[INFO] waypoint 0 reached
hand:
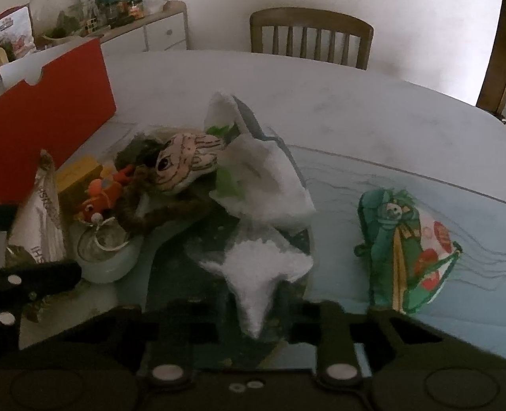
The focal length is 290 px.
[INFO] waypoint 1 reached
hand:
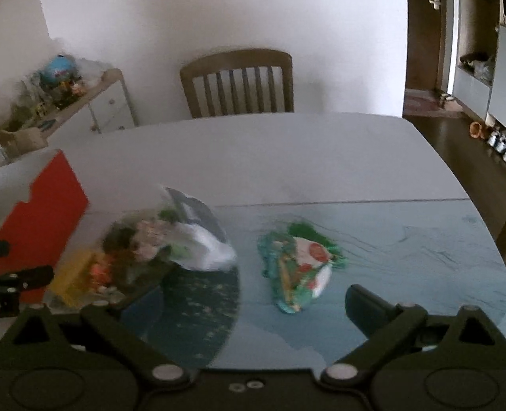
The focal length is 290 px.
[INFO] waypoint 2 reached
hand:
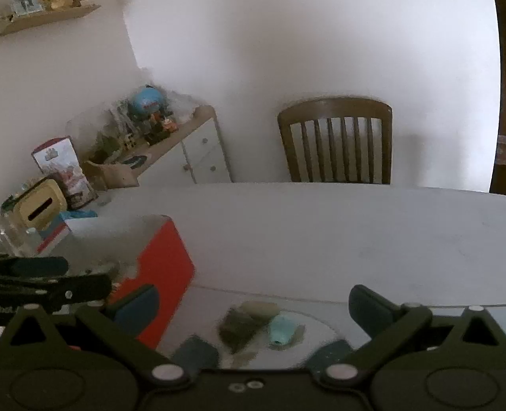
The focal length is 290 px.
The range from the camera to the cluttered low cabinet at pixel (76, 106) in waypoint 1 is 92.3 cm.
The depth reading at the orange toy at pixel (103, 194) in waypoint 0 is 19.2 cm.
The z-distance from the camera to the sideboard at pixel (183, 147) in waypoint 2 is 109.8 cm.
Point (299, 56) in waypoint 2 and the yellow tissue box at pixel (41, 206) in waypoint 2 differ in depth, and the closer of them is the yellow tissue box at pixel (41, 206) in waypoint 2.
